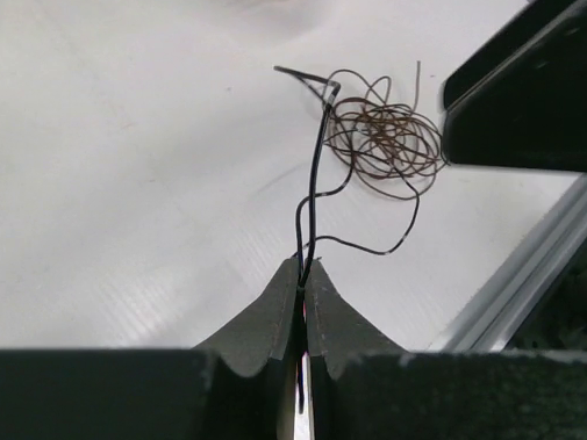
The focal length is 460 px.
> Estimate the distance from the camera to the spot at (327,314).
9.6 cm.
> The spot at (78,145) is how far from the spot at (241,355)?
28.0 cm.
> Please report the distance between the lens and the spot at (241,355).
7.4 cm.
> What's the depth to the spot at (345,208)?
35.8 cm.
